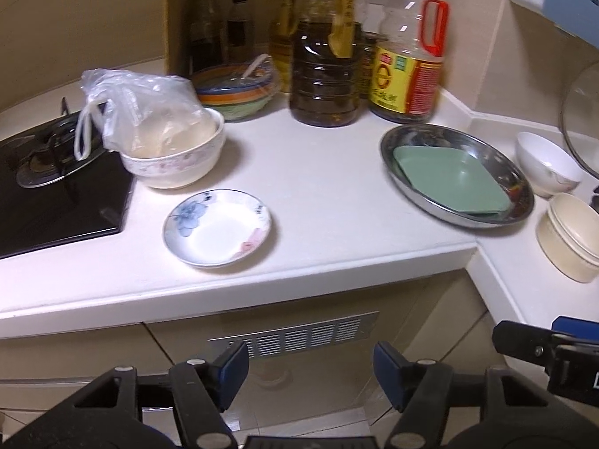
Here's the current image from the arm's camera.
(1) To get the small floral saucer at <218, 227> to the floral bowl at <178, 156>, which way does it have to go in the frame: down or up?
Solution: up
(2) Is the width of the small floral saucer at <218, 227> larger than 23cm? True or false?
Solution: false
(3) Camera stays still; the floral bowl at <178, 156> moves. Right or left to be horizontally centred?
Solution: right
